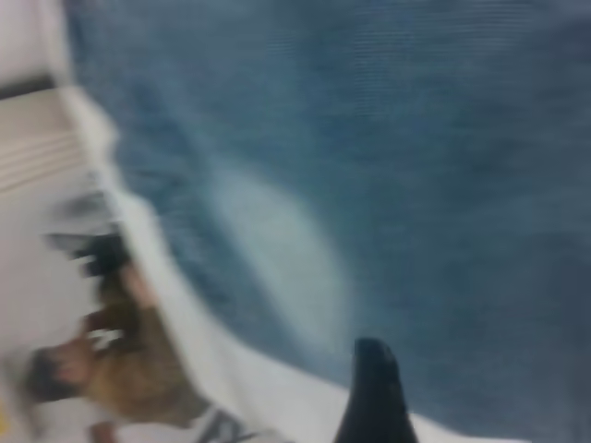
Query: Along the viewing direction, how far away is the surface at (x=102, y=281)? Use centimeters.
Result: Approx. 230.8 cm
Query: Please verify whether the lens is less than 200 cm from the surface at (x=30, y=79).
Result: Yes
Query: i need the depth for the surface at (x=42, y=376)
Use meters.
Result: Approx. 2.278 m
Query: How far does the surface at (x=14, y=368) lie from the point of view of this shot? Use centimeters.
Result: Approx. 249.1 cm
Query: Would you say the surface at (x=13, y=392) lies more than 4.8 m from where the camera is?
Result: No
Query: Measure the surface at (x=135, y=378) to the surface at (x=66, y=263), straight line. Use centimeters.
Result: Approx. 79.7 cm
